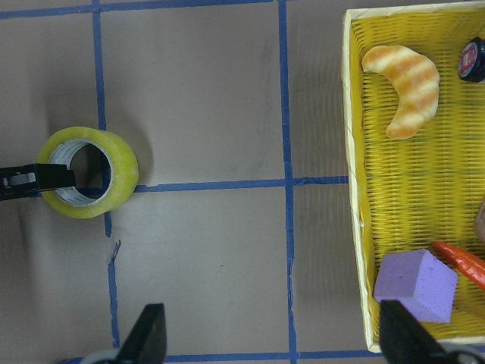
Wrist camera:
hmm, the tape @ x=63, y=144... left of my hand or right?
Left, judging by the image.
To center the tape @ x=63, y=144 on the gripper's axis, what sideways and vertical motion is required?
It's 23.1 centimetres left and 7.7 centimetres up in the gripper's frame.
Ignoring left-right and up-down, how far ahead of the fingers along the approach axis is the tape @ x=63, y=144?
Around 26.8 centimetres to go.
